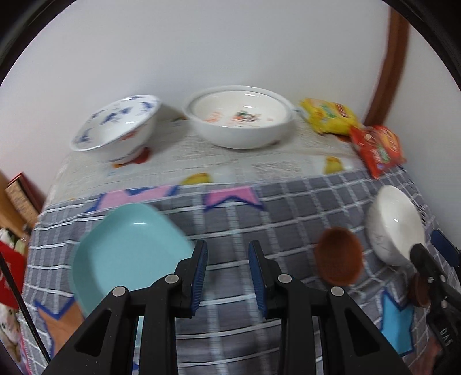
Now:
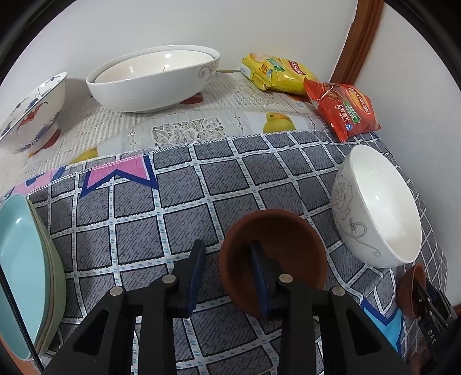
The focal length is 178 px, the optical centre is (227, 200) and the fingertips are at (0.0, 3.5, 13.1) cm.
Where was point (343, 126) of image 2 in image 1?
[376, 166]
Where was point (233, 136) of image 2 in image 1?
[307, 176]
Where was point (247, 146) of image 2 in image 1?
[316, 184]
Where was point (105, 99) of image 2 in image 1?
[211, 136]
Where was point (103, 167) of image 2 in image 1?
[220, 192]
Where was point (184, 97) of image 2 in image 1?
[271, 142]
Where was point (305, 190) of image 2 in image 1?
[351, 215]
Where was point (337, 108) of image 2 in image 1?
[372, 152]
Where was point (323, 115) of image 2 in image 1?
[362, 156]
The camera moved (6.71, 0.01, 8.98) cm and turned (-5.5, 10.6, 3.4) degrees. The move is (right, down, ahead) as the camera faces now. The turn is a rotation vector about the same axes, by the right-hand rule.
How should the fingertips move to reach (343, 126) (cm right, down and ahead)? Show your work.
Match in image 1: (376, 166)
Lens distortion: too large to triangulate
Depth ≈ 20.4 cm
Right of the camera ≈ 17.0 cm
Down from the camera ≈ -10.9 cm
Offset = (right, down, depth) - fingertips = (17.0, -10.9, 20.4) - (0.0, 3.5, 13.1) = (17.0, -14.4, 7.3) cm
Is that point where the fingertips would close? no
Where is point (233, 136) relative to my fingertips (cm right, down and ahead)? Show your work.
Match in image 1: (307, 176)
Lens distortion: too large to triangulate
Depth ≈ 18.8 cm
Right of the camera ≈ 0.6 cm
Down from the camera ≈ -7.1 cm
Offset = (right, down, depth) - fingertips = (0.6, -7.1, 18.8) - (0.0, 3.5, 13.1) = (0.6, -10.6, 5.7) cm
Is that point where the fingertips would close? no
